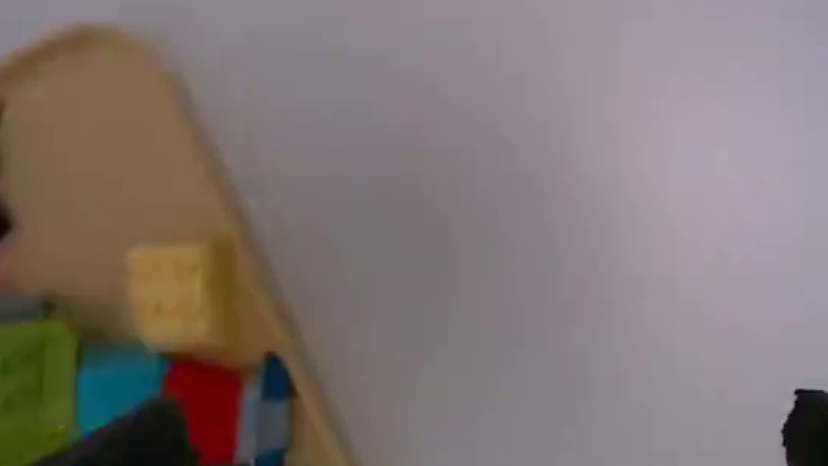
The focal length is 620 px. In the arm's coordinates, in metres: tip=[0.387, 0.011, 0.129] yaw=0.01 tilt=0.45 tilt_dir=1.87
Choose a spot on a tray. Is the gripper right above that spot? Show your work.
Tray: at (95, 151)
Spot straight below the gripper: (543, 278)
Offset right in the picture ~ -0.188 m
Offset up in the picture ~ 0.054 m
Picture right, in the arm's axes = (cos(yaw), sin(yaw)) = (cos(0.01), sin(0.01)) = (1.000, 0.010)
Picture up, in the arm's axes = (-sin(yaw), cos(yaw)) = (-0.010, 1.000)
Move = offset right * picture right + offset up * picture up = -0.188 * (1.000, 0.010) + 0.054 * (-0.010, 1.000) = (-0.189, 0.052) m
Target = tip + move = (0.387, 0.011) + (-0.189, 0.052) = (0.198, 0.063) m
Length of the move = sqrt((-0.189)**2 + 0.052**2) = 0.196 m
Lined up (within 0.02 m)? 0.196 >= 0.02, so no
